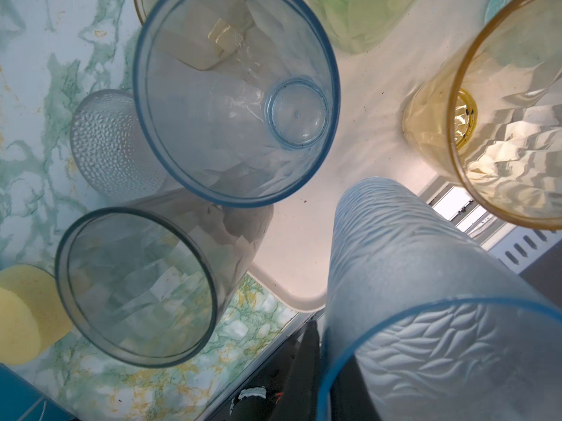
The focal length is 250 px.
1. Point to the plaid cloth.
not in this picture
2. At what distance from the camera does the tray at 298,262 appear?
about 269 millimetres
